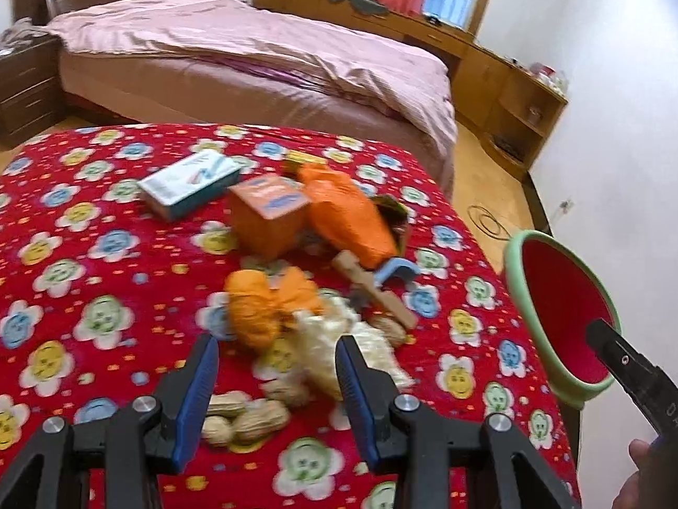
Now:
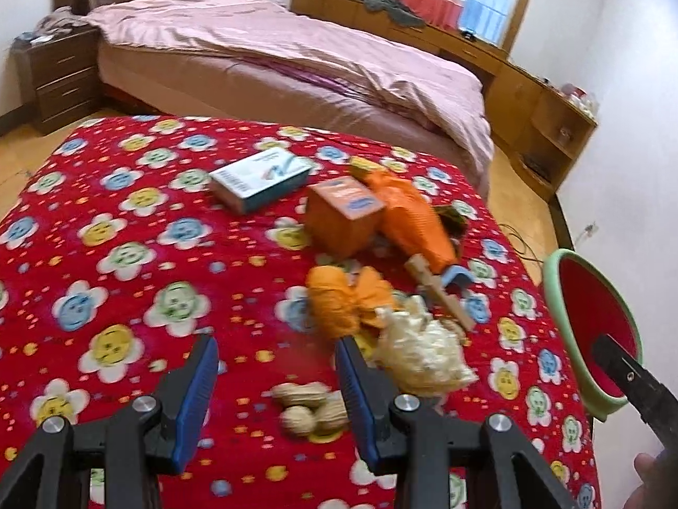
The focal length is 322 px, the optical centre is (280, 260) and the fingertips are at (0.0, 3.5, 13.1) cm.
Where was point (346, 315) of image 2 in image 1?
[262, 320]
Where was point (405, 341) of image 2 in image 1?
[319, 348]
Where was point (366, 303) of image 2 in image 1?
[287, 306]
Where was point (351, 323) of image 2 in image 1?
[269, 329]
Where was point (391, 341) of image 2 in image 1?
[308, 348]
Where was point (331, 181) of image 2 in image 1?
[253, 181]
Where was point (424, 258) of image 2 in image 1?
[353, 254]
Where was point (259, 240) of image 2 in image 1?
[184, 247]
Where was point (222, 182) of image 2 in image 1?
[149, 191]
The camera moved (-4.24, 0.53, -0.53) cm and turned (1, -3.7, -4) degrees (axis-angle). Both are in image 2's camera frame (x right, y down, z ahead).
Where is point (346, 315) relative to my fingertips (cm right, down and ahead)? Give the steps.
In image 1: (262, 320)
Lens distortion: small
Without the rotation = (262, 320) rotated by (-1, 3.7, 4) degrees = (278, 325)
Shift in x = 278 − 346 = -68 px
Pixels from centre = 278 − 280 = -2 px
Depth = (focal length × move right − pixels from centre × move ahead) / shift = (322 × (-4.24) − (-2) × (-0.53)) / (-68) = (-1365.28 − 1.06) / (-68) = -1366.34 / (-68) = 20.1 cm
Right of the camera = (x − centre x) × depth / focal length = (346 − 280) × 20.1 / 322 = 4.1 cm
Down from the camera = (y − centre y) × depth / focal length = (315 − 260) × 20.1 / 322 = 3.4 cm
Offset = (right, down, depth) − fingertips = (4.1, 3.4, 20.1) − (0.0, 3.5, 13.1) = (4.1, -0.1, 7.0) cm
Is that point where the fingertips would close? no
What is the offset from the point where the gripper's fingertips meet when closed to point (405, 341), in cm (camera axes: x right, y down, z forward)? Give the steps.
In image 1: (319, 348)
Lens distortion: too large to triangulate
Estimated depth ≈ 16.8 cm
Right of the camera ≈ 7.0 cm
Down from the camera ≈ 4.6 cm
Offset = (right, down, depth) − fingertips = (7.0, 4.6, 16.8) − (0.0, 3.5, 13.1) = (7.0, 1.1, 3.7) cm
Is that point where the fingertips would close? no
